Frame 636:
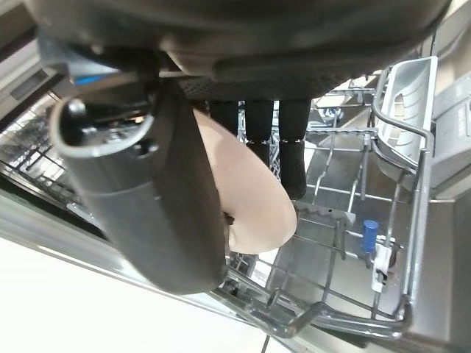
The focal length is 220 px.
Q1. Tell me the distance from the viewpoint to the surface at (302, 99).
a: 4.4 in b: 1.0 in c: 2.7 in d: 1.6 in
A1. a: 4.4 in

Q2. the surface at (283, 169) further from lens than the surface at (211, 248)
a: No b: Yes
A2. b: Yes

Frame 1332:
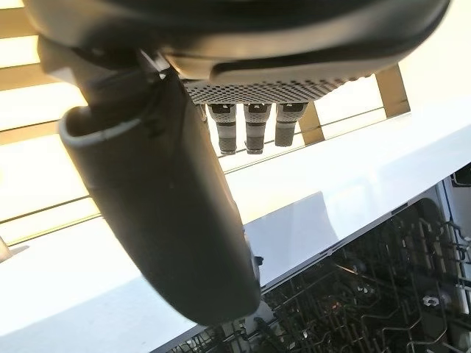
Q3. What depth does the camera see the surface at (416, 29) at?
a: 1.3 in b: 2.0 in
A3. b: 2.0 in

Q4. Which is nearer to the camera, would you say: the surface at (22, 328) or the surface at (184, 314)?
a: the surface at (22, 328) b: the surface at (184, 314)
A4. b: the surface at (184, 314)

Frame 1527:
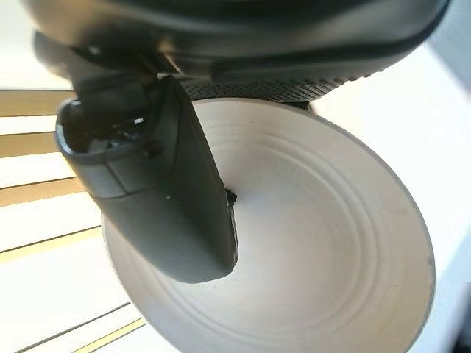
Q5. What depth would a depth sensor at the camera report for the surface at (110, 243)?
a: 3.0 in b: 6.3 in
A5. b: 6.3 in

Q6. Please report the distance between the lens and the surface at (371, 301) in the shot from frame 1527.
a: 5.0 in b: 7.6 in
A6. a: 5.0 in

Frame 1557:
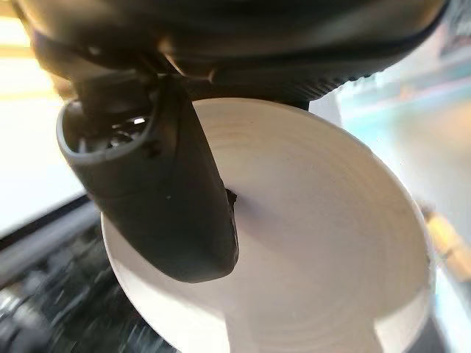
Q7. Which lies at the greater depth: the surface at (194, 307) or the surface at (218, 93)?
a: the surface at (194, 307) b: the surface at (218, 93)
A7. a: the surface at (194, 307)

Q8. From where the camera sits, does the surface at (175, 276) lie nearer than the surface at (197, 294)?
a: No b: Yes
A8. b: Yes

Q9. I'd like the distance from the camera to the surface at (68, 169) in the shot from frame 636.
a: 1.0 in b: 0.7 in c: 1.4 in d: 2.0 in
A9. d: 2.0 in

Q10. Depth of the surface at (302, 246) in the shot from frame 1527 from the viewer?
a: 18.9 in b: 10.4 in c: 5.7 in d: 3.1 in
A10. c: 5.7 in

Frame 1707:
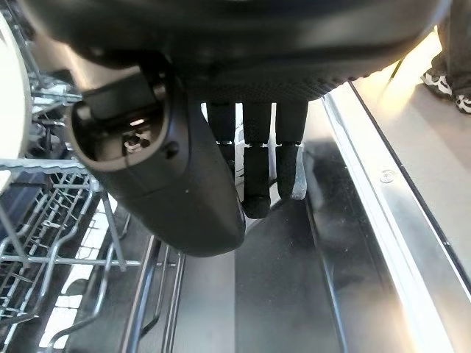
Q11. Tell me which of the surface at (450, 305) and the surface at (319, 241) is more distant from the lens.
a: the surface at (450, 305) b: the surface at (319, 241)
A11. b: the surface at (319, 241)

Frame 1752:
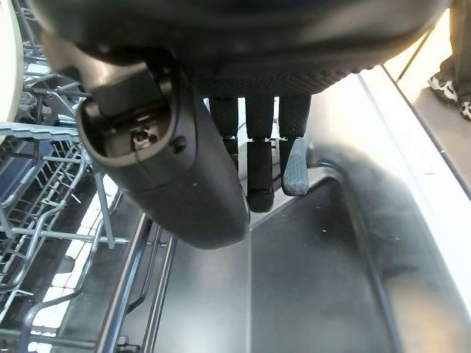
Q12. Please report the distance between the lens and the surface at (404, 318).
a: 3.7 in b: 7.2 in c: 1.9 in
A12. a: 3.7 in

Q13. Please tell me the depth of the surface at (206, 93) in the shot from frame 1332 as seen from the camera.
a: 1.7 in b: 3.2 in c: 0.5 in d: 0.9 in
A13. b: 3.2 in

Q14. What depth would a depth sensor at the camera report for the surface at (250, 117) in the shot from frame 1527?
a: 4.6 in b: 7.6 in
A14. a: 4.6 in

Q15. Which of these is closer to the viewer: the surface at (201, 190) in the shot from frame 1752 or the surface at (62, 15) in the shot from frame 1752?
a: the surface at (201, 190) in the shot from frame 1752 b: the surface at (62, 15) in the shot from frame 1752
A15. b: the surface at (62, 15) in the shot from frame 1752

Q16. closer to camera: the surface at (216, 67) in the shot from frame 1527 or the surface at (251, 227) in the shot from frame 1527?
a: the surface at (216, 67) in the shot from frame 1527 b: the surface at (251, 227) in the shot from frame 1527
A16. a: the surface at (216, 67) in the shot from frame 1527

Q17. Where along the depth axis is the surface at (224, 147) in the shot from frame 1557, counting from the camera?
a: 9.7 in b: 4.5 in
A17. b: 4.5 in

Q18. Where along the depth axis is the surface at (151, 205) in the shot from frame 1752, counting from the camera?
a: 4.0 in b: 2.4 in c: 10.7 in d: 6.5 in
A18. b: 2.4 in

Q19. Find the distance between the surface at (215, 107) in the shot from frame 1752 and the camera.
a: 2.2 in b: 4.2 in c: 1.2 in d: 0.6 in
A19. b: 4.2 in

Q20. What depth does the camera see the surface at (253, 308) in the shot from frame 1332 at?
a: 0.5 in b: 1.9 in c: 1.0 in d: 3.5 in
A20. d: 3.5 in

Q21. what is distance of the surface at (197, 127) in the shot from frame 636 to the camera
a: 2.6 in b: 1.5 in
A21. a: 2.6 in

